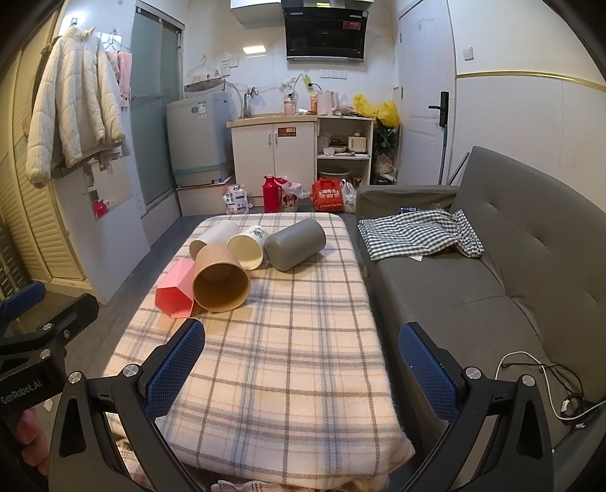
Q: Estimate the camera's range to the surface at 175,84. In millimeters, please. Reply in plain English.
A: 1582 mm.
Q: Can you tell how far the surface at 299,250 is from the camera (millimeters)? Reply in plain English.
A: It's roughly 416 mm from the lens.
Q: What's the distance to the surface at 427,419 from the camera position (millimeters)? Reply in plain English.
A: 371 mm or so.
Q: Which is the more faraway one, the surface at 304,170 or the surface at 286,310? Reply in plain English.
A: My answer is the surface at 304,170.
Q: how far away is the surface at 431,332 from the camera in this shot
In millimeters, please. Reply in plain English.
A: About 528 mm from the camera.
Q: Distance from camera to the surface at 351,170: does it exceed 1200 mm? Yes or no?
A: yes
